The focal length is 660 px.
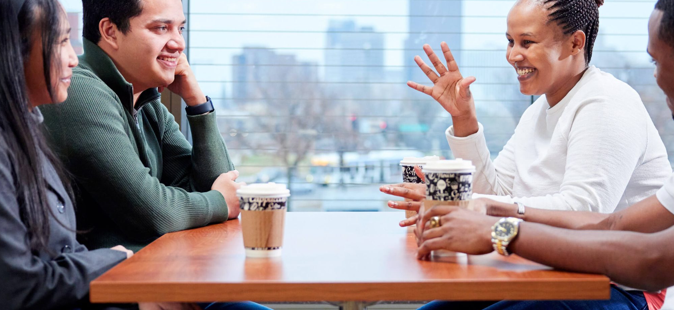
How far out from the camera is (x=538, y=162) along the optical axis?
1.73m

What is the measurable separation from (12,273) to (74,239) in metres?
0.27

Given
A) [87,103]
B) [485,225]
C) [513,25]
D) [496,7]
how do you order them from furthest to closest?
[496,7] → [513,25] → [87,103] → [485,225]

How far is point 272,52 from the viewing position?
274 centimetres

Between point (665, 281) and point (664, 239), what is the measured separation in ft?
0.21

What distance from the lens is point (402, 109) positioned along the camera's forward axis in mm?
2742

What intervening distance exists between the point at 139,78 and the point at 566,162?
116cm

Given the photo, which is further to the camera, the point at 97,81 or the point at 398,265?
the point at 97,81

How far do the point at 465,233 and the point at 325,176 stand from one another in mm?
1708

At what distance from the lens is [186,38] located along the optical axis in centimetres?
274

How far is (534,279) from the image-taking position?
3.14 ft

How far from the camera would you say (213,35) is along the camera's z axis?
2.74m

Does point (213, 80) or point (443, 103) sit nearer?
point (443, 103)

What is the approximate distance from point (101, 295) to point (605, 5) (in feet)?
8.00

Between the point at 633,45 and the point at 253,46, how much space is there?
1590mm

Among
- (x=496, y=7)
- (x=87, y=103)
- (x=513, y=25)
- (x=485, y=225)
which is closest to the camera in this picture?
(x=485, y=225)

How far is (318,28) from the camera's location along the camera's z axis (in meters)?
2.73

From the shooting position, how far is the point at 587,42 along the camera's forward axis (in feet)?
5.93

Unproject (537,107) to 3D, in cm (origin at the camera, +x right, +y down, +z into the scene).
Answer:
(59, -14, 193)

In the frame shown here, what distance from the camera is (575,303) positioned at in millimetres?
1387

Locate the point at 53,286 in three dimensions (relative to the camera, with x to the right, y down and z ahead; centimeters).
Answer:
(-45, 21, 109)

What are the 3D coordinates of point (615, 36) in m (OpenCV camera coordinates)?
(1.17, -0.50, 2.72)

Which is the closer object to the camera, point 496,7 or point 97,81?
point 97,81
